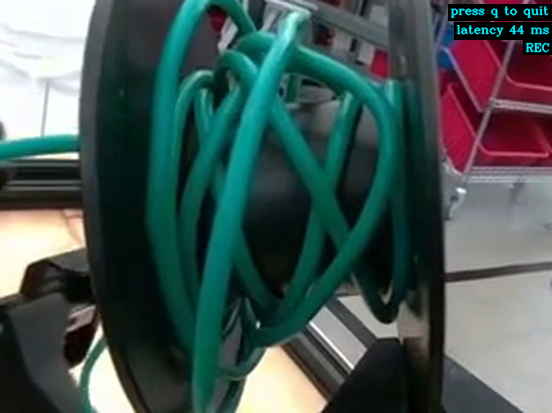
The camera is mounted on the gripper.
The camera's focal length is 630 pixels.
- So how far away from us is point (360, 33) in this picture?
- 358 cm, roughly.
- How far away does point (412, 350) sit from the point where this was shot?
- Roughly 9 cm from the viewpoint.
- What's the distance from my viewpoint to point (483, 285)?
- About 241 cm.
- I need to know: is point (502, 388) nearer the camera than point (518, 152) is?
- yes
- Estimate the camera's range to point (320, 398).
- Depth: 42 cm.
